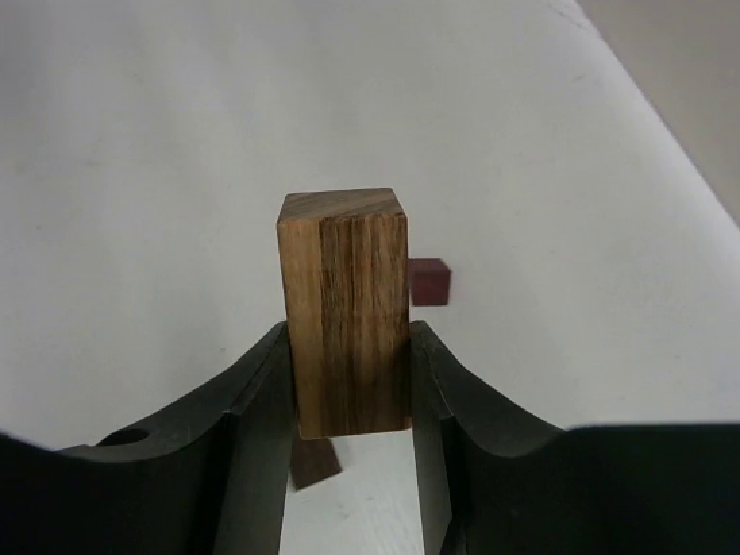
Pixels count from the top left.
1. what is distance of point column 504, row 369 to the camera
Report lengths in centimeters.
39.9
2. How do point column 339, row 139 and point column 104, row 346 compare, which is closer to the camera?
point column 104, row 346
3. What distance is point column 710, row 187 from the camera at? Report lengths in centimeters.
50.9
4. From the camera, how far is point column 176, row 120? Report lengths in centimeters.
44.2
